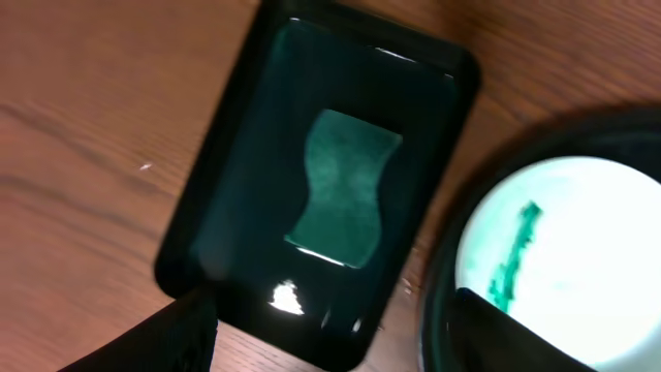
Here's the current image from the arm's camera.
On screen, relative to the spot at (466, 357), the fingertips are higher.
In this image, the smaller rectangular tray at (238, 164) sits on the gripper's left.
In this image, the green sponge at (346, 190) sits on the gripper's right.
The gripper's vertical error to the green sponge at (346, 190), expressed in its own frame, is 5.2 cm down.
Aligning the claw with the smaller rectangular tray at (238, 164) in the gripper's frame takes 8.7 cm to the left and 4.5 cm down.
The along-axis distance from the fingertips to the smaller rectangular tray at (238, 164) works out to 21.4 cm.
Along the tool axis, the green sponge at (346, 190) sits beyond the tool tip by 17.6 cm.
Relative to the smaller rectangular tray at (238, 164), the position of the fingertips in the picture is lower.
